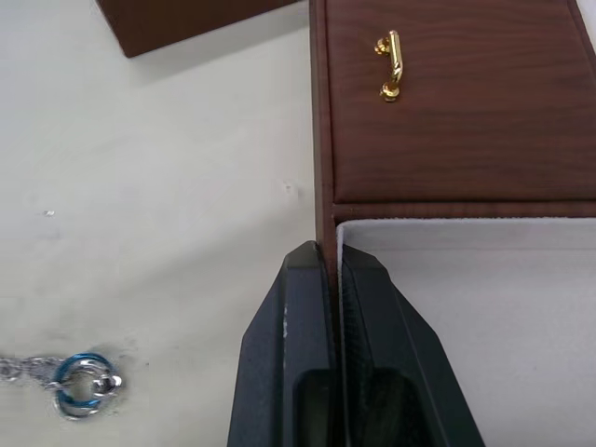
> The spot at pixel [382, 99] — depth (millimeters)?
99
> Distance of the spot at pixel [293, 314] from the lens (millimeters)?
65
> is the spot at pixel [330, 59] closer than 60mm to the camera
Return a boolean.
false
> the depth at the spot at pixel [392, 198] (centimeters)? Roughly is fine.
9
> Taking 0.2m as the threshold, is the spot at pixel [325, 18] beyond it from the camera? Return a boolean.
false
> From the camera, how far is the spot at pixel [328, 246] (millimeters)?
83
